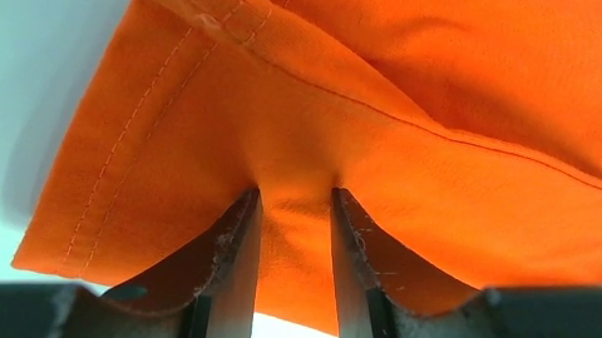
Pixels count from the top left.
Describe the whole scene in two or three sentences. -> A bright orange piece of fabric with stitched hems lies over a pale surface, filling most of the view. The two dark fingers of a gripper reach in from the bottom edge, apart from each other, over the cloth. A fold or seam runs across the upper part of the fabric, and the pale surface shows at the left and along the bottom.
Tool tip moves 0.05 m along its heading. Still short of the orange shirt at (x=434, y=26) afterwards? Reply YES or NO. -> NO.
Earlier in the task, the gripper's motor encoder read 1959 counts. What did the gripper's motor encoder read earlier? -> 1959 counts
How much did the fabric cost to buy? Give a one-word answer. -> Unknown
How far is the orange shirt at (x=434, y=26) displaced sideways from the gripper fingers? -> Estimate: 0.039 m right.
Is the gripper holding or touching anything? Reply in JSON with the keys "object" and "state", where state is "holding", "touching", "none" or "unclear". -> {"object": "orange cloth", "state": "unclear"}
